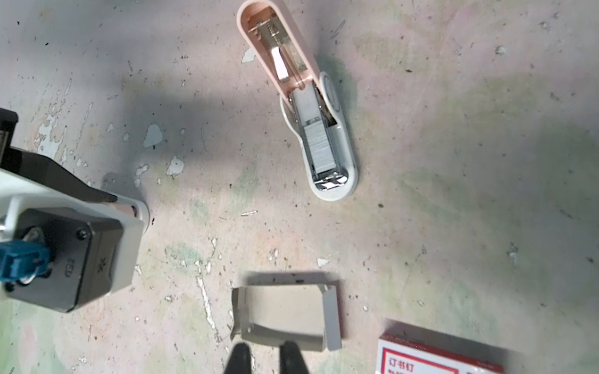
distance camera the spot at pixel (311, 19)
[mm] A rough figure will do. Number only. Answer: 224
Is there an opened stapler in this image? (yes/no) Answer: yes
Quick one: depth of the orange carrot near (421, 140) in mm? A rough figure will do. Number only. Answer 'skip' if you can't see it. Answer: skip
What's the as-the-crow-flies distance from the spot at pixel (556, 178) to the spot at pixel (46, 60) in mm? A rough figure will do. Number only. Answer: 436
